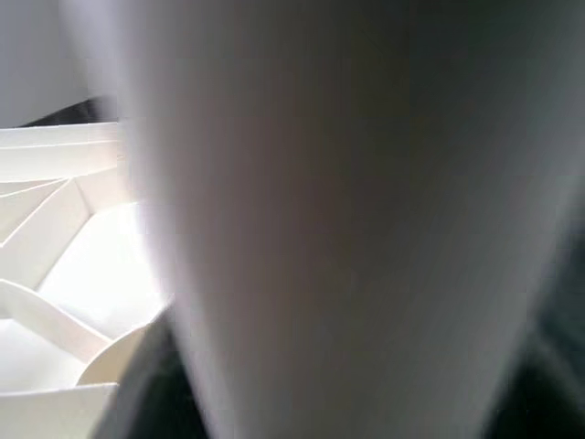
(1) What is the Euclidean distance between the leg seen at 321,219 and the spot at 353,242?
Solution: ~0.5 cm
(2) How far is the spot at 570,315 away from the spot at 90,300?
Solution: ~22.6 cm
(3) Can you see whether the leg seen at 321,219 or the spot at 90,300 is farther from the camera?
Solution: The spot at 90,300
